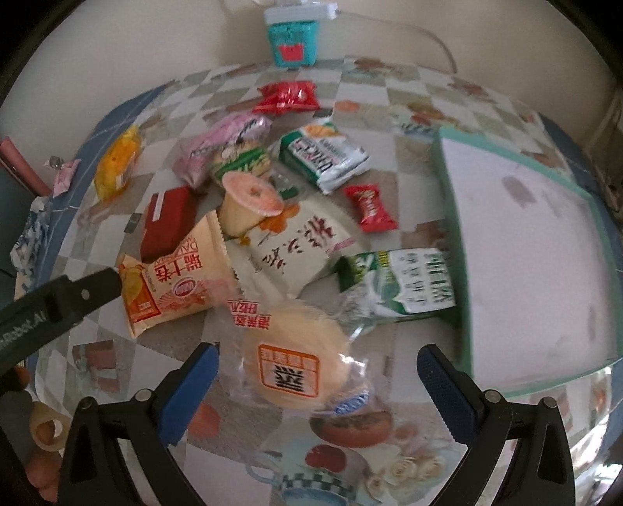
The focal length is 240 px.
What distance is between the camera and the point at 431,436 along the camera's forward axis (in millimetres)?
119

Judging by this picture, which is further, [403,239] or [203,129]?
[203,129]

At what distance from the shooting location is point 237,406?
0.135 meters

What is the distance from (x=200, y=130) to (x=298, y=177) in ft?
0.553

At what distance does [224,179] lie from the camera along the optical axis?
0.139 m

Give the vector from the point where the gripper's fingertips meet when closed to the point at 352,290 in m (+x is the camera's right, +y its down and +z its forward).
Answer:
(0.020, -0.027, 0.008)

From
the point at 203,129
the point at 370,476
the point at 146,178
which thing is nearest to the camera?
the point at 370,476

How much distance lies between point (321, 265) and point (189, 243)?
0.285 ft

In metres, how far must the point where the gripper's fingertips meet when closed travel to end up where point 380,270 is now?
0.054

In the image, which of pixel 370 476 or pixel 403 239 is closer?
pixel 370 476

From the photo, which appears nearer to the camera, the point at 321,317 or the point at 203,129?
the point at 321,317

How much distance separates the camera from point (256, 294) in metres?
0.151

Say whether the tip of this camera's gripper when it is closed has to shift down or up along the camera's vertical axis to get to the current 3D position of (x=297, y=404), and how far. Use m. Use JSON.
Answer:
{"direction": "down", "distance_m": 0.027}

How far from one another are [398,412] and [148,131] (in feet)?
1.544

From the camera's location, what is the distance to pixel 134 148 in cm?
20.5

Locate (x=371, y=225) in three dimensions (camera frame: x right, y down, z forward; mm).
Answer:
(39, -34, 162)

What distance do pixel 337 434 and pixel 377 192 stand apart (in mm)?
176

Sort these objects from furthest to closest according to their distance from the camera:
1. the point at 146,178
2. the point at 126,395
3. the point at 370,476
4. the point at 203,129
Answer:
the point at 203,129
the point at 146,178
the point at 126,395
the point at 370,476

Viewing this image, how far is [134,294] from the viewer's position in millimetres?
131

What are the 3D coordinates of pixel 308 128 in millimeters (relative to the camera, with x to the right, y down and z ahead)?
(-6, -128, 182)

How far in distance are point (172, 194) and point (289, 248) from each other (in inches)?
4.64

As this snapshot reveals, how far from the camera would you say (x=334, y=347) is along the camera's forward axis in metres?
0.102

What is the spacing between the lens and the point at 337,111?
0.750 feet

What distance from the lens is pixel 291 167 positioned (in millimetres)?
187

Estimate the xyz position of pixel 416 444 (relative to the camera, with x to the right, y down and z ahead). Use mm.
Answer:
(67, 112, 118)

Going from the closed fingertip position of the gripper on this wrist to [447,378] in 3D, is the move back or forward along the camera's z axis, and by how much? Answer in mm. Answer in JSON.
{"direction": "back", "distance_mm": 54}

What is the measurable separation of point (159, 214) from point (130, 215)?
84 millimetres
